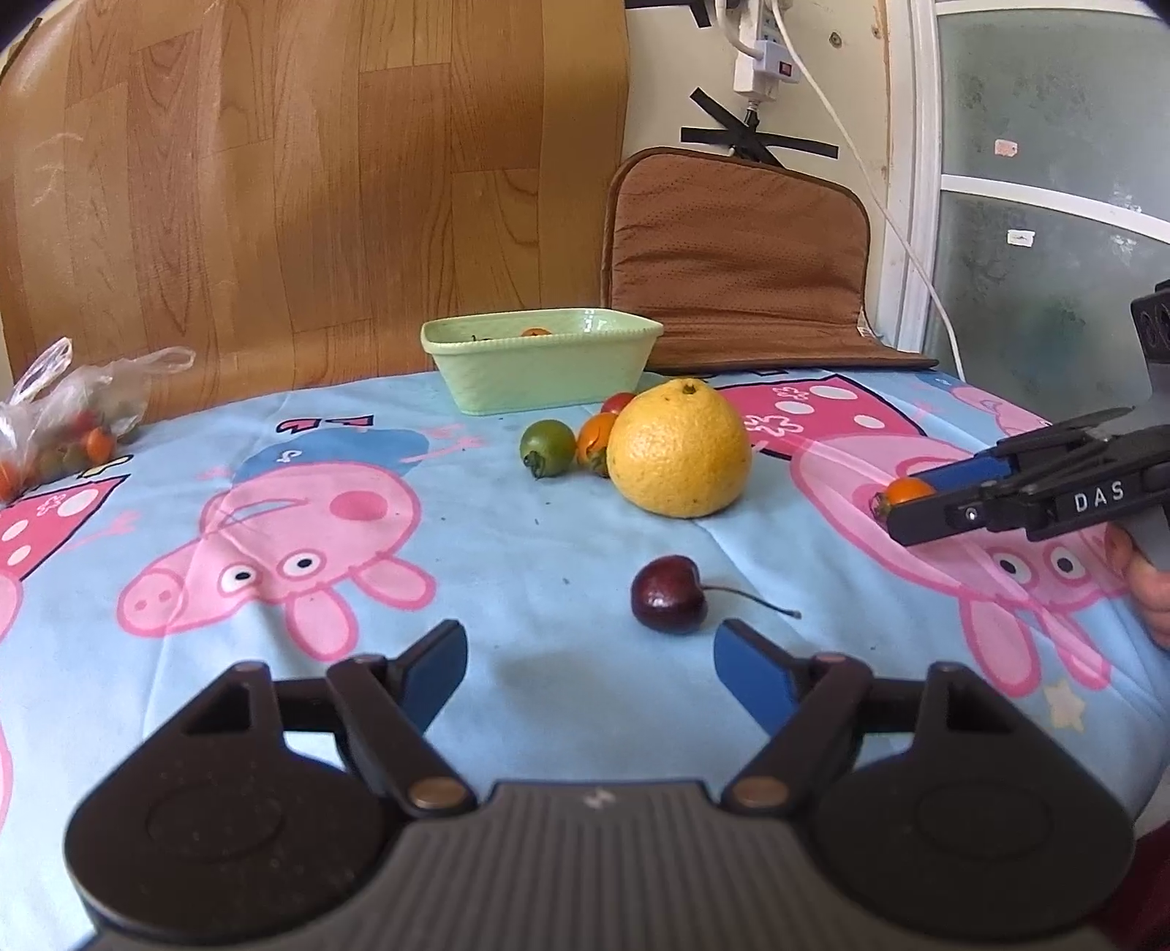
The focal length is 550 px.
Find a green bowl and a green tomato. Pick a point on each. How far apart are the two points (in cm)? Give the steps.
Green bowl: pixel (542, 370), depth ~ 36.1 cm
Green tomato: pixel (547, 443), depth ~ 27.5 cm
Offset across the image ~ 6.1 cm
Depth offset = 36.1 - 27.5 = 8.6 cm
Distance = sqrt(offset across the image**2 + depth offset**2) = sqrt(6.1**2 + 8.6**2) = 10.5 cm
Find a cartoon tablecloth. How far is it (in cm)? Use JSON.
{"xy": [293, 659], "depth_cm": 16.3}
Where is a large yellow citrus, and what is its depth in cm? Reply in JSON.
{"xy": [681, 447], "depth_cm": 22.5}
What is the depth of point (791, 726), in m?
0.072
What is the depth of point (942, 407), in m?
0.411
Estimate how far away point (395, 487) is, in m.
0.277
